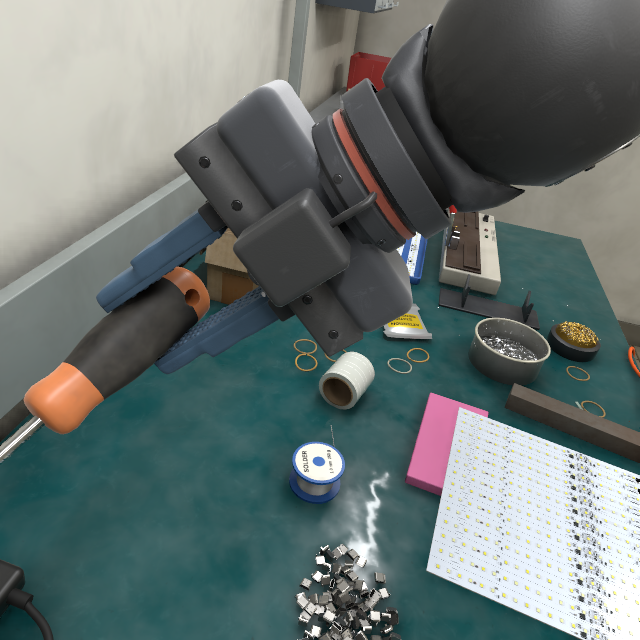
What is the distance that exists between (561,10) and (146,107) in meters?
0.642

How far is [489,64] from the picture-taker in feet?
0.573

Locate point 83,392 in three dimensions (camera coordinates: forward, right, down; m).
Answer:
(0.241, -0.107, 0.033)

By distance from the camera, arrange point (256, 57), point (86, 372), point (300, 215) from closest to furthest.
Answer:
point (300, 215) → point (86, 372) → point (256, 57)

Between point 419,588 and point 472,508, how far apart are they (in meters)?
0.104

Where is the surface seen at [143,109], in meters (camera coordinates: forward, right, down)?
(0.692, -0.230, -0.274)

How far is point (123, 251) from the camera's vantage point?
632mm

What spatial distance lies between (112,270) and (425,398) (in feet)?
1.378

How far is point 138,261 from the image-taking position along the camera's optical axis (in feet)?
0.812

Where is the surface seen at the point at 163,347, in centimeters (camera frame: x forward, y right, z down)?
(26.6, -7.8, 1.4)

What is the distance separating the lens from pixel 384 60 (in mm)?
1828

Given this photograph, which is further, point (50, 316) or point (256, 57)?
point (256, 57)

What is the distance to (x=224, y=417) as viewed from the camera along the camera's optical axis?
2.026 feet

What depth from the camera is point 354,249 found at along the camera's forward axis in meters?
0.221

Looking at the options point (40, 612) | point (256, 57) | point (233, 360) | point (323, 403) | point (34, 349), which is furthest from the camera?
point (256, 57)

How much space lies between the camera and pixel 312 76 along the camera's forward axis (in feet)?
4.961

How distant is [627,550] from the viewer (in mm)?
535

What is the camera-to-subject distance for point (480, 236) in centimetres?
109.4

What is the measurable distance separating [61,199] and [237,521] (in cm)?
38.7

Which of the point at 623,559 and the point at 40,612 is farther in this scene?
the point at 623,559

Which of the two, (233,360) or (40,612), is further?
(233,360)

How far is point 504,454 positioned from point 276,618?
31.8 cm

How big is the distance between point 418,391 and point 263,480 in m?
0.256
